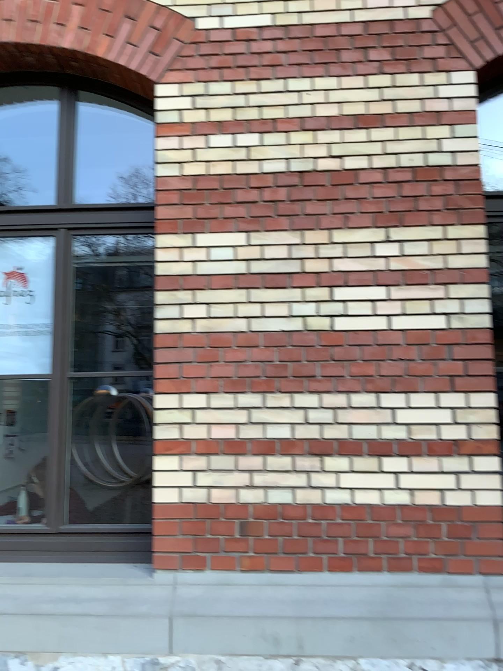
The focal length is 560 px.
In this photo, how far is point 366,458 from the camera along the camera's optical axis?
2.52 meters

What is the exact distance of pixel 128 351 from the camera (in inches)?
114

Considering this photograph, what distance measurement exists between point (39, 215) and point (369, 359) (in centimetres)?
190

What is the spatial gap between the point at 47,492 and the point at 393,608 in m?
1.73

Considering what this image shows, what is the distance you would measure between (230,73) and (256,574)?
239 centimetres

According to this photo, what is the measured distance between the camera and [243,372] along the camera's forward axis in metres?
2.60

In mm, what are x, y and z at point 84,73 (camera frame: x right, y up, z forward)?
(-875, 1338, 2918)

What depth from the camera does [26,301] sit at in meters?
3.02

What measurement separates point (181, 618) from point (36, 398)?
4.27 ft

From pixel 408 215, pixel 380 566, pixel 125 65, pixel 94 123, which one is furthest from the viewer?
pixel 94 123

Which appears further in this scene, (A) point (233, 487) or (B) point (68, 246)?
(B) point (68, 246)

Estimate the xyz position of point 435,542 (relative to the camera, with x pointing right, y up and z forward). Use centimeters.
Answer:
(82, -95, 246)

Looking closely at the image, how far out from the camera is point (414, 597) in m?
2.37

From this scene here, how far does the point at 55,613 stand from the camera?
95.1 inches

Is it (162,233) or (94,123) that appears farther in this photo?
(94,123)

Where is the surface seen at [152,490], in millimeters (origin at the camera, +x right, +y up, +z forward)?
(-452, -743, 2551)

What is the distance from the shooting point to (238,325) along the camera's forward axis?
2629mm

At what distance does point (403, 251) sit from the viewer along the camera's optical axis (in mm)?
2631

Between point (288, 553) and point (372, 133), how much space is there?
2.01 meters

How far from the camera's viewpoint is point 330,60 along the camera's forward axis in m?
2.77

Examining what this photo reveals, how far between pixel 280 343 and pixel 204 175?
35.6 inches

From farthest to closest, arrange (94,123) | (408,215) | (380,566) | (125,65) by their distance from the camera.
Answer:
(94,123)
(125,65)
(408,215)
(380,566)

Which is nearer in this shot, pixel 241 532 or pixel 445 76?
pixel 241 532
